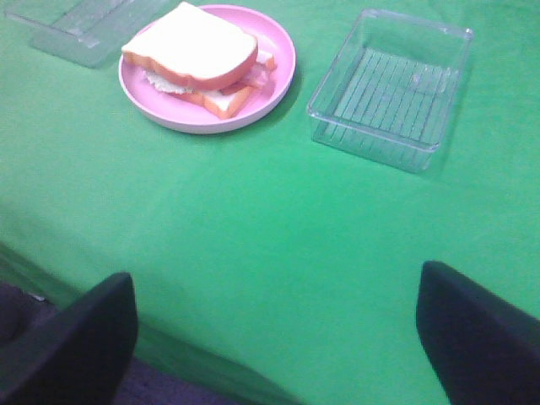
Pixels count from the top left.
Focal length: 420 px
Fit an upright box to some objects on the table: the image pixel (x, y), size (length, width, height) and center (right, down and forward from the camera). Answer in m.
- clear plastic basket: [386, 95]; [0.200, 0.139, 0.043]; [0.135, -0.134, 0.470] m

